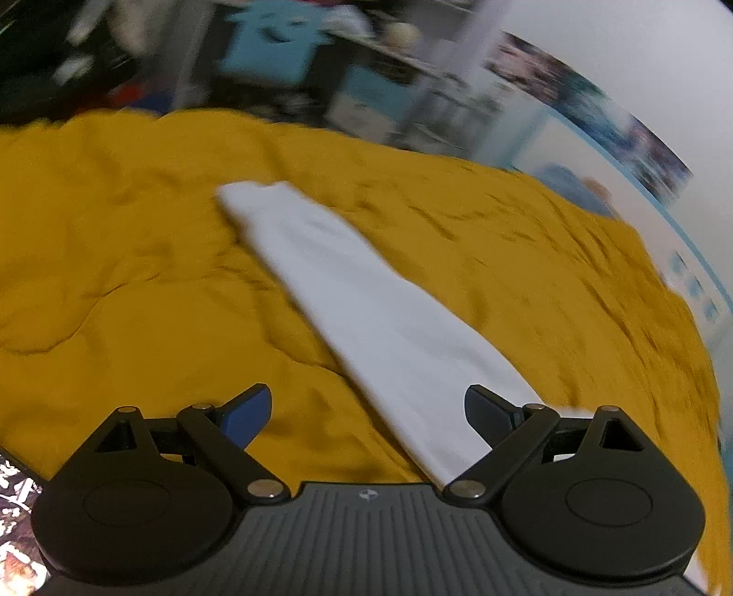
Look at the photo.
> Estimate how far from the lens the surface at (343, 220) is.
35.2 cm
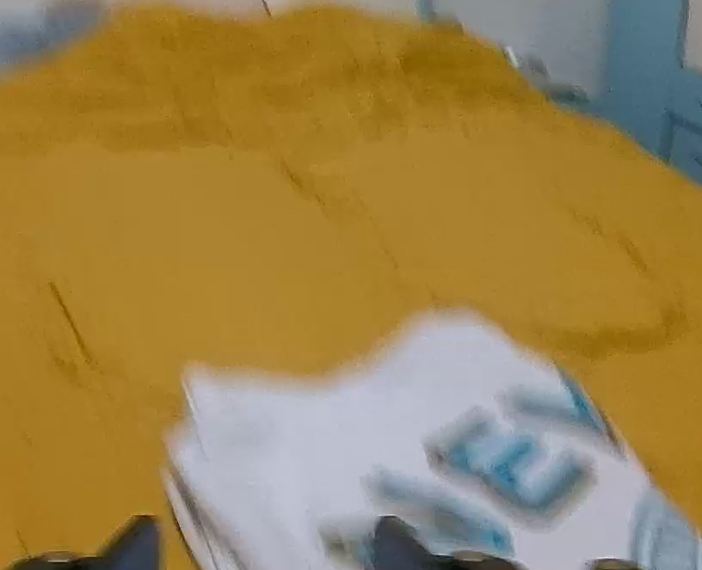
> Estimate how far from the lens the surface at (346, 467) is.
32.8 cm
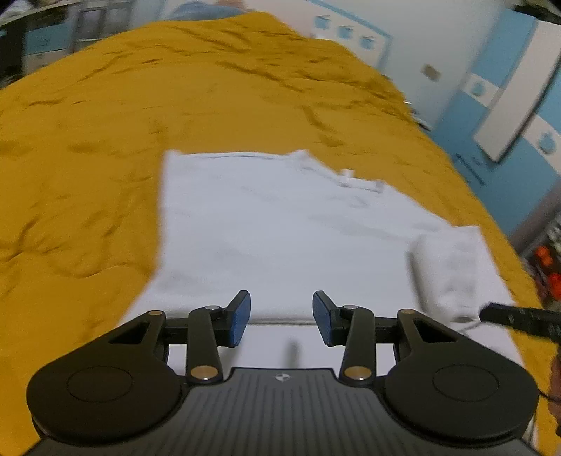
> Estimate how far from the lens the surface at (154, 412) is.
4.1 cm
